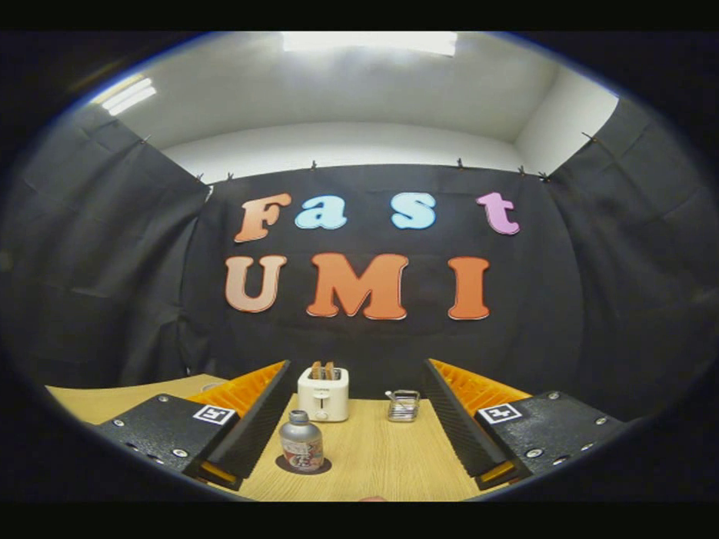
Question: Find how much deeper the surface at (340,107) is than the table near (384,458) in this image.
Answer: ~91.3 centimetres

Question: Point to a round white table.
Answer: I'd need a view that shows the round white table, and this one doesn't.

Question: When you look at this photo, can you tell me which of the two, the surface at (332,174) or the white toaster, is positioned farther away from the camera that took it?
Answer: the surface at (332,174)

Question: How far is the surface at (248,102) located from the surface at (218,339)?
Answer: ~161.1 centimetres

